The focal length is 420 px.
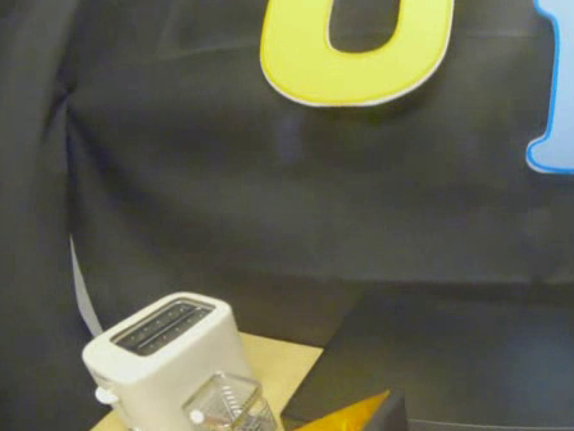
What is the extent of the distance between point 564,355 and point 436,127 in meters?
0.368

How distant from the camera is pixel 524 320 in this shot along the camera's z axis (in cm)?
37.7

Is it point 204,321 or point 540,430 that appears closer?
point 540,430

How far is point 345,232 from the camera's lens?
0.620 metres

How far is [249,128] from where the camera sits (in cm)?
64.3

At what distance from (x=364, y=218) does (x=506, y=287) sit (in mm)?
245

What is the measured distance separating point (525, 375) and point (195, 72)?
2.261ft

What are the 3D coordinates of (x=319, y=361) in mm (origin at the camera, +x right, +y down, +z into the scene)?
(21, 159, 384)

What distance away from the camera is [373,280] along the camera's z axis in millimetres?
623

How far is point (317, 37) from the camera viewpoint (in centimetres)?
56.2

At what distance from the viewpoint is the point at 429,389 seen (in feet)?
1.004

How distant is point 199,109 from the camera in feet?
2.237

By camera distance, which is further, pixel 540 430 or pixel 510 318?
pixel 510 318

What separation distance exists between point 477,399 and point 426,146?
0.379 metres

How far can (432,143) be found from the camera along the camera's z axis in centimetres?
52.2

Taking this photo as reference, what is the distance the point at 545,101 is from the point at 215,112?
0.510 m

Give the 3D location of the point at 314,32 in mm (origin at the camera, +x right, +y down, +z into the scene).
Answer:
(15, -301, 562)

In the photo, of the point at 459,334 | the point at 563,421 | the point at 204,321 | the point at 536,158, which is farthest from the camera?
the point at 204,321

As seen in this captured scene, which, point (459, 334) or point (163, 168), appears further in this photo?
point (163, 168)

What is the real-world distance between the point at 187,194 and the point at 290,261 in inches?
9.22

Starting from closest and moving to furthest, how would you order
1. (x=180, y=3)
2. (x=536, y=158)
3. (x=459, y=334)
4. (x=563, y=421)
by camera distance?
(x=563, y=421), (x=459, y=334), (x=536, y=158), (x=180, y=3)

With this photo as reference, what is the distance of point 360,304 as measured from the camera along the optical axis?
492 mm

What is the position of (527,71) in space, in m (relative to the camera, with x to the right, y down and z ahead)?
(0.297, -0.223, 0.439)
